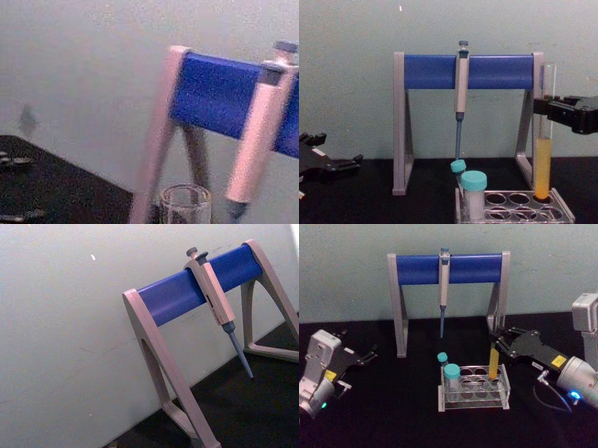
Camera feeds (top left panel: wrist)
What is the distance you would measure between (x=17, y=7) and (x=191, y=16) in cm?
40.8

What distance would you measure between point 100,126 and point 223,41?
29.5 centimetres

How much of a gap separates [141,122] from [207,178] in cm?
17.6

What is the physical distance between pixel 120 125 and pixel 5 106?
36.3 centimetres

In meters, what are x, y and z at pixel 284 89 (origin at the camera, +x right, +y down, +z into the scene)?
(0.107, -0.018, 0.345)

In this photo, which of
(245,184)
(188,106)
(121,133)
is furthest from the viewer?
(121,133)

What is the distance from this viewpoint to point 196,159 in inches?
20.27

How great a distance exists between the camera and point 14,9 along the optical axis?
2.763 ft

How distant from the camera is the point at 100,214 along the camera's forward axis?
2.118 feet

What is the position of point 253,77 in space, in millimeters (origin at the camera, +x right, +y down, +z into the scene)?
(93, -30, 389)

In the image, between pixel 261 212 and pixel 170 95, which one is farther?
pixel 261 212

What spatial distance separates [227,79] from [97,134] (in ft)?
1.287

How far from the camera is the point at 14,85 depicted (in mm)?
907

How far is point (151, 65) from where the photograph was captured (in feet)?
2.072

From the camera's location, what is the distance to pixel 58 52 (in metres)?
0.778

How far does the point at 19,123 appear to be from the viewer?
3.066ft

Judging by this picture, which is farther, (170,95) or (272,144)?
(170,95)

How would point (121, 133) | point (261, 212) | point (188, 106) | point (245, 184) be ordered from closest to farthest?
point (245, 184), point (188, 106), point (261, 212), point (121, 133)

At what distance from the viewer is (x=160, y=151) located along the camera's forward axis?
454 mm

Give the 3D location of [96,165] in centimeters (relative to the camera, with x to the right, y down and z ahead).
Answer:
(-9.6, 9.7, 77.9)

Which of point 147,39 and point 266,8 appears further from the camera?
point 147,39

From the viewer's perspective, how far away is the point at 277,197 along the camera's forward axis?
52.4 cm

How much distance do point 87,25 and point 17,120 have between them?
33.0cm
